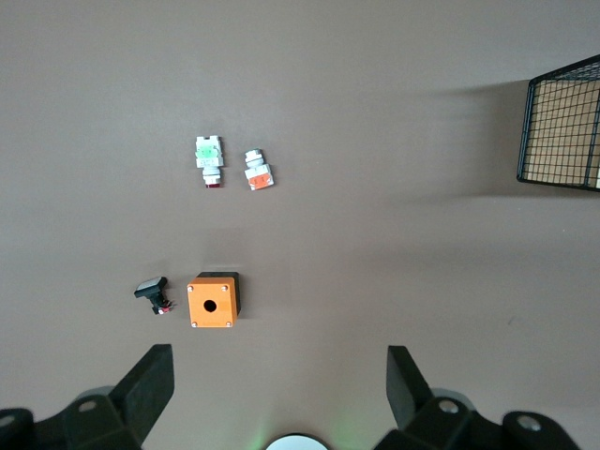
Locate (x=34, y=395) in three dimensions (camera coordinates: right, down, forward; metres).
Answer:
(-0.543, 0.336, 0.729)

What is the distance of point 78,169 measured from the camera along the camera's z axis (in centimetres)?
62.7

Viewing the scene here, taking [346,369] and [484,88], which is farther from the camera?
[346,369]

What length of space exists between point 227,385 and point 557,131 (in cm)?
71.8

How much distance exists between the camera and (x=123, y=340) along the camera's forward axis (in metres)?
0.69

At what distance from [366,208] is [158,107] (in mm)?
383

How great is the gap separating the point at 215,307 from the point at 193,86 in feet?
1.20

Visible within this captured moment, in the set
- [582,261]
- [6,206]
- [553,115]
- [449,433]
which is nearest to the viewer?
[449,433]

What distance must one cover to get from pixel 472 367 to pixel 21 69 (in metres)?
0.94

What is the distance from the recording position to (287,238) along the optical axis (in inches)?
24.87

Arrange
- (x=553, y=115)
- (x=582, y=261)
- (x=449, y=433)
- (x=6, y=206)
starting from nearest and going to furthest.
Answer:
(x=449, y=433) → (x=553, y=115) → (x=582, y=261) → (x=6, y=206)

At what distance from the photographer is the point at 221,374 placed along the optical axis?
2.287 feet

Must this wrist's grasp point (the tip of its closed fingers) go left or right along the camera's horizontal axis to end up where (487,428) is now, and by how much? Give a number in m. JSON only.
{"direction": "right", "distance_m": 0.063}

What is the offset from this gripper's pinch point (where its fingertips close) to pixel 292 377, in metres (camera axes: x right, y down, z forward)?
(-0.009, 0.220, 0.524)

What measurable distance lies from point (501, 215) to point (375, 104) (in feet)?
0.91

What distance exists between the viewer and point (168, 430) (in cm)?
73.2

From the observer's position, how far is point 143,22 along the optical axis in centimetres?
57.2

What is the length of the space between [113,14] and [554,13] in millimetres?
674

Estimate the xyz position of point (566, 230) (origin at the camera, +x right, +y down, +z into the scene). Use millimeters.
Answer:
(439, 2, 599)

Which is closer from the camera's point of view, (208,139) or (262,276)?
(208,139)

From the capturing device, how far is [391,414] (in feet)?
2.27

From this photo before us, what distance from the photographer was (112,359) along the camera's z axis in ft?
2.31

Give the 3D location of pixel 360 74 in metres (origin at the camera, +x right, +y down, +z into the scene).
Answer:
(0.090, -0.243, 0.569)

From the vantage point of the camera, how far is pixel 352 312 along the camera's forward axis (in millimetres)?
652

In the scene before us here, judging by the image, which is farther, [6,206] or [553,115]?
[6,206]

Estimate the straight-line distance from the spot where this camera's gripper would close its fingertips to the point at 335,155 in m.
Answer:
0.47

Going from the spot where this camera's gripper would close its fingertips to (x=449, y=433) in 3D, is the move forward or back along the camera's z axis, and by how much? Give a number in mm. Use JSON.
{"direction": "back", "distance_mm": 71}
